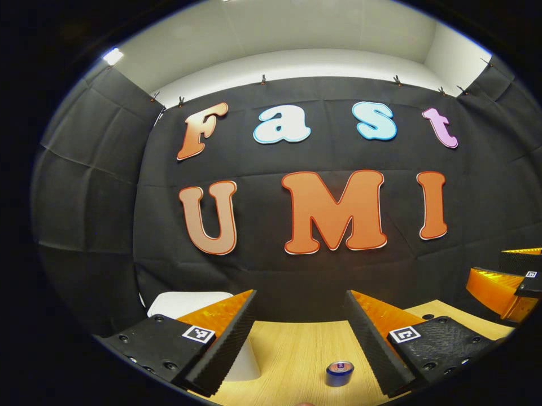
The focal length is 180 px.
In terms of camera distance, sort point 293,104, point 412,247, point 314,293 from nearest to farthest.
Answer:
point 412,247, point 314,293, point 293,104

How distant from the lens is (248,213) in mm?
676

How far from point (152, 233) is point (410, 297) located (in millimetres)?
1142

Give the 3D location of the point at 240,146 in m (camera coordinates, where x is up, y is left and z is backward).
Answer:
(0.268, 0.132, -0.717)

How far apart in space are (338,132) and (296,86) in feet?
1.293

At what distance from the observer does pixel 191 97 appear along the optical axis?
946mm

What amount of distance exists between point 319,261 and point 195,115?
1020 millimetres

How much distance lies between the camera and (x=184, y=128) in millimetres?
865

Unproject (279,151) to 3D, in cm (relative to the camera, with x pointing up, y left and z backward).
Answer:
(22.4, -2.9, -66.4)

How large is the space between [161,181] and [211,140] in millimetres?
346

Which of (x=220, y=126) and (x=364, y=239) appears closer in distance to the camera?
(x=364, y=239)

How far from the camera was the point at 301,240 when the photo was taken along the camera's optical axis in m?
0.607

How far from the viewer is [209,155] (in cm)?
75.8

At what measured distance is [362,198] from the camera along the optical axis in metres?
0.546

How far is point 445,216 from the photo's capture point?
0.421m

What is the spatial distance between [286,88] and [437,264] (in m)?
1.098

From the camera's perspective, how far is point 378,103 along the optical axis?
1.827 feet

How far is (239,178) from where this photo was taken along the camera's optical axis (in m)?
0.694

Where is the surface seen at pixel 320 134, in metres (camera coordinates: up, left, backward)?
(0.305, -0.185, -0.635)

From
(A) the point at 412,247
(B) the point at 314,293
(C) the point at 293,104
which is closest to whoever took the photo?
(A) the point at 412,247

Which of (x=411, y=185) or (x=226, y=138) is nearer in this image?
(x=411, y=185)

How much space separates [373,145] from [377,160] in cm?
7.4

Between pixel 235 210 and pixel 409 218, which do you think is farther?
pixel 235 210
